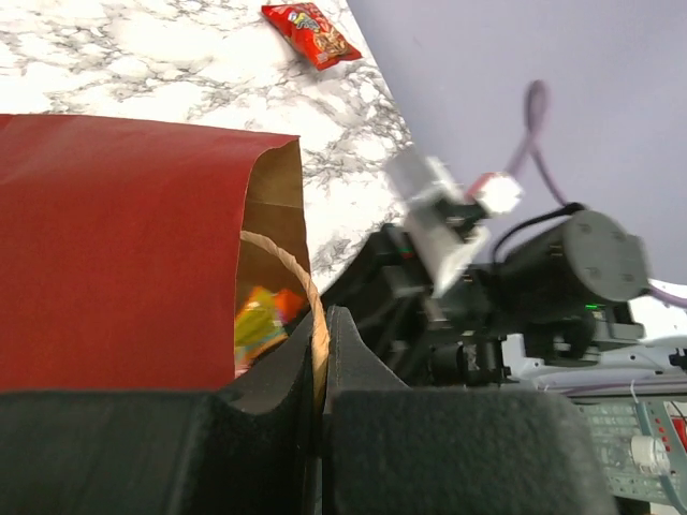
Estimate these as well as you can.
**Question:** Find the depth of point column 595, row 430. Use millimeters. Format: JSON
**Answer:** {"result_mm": 873}

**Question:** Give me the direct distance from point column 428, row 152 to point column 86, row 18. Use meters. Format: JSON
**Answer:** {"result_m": 0.625}

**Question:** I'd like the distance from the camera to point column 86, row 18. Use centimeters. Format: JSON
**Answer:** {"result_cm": 46.8}

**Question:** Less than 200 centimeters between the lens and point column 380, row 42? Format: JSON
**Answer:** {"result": true}

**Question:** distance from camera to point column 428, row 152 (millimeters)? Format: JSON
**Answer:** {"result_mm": 883}

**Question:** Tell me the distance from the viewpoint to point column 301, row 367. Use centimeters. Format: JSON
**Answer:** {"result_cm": 9.0}

